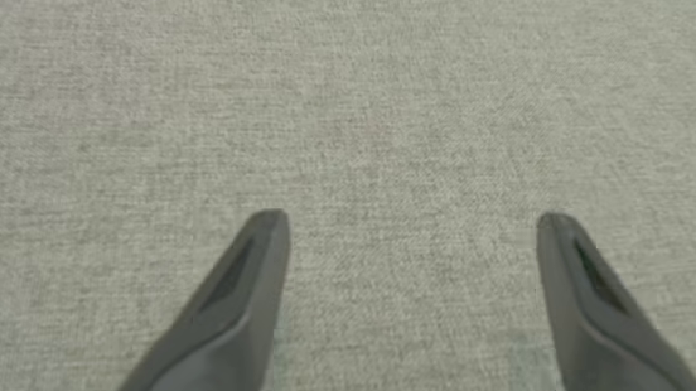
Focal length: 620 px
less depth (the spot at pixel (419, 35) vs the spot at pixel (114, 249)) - the spot at pixel (114, 249)
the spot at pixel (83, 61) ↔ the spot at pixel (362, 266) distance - 93mm
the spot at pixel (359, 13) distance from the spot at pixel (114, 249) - 112mm
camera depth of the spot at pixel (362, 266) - 127mm
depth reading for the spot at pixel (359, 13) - 196mm
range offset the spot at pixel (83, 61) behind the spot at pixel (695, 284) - 29mm
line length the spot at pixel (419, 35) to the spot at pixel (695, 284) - 107mm
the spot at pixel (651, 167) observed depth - 159mm
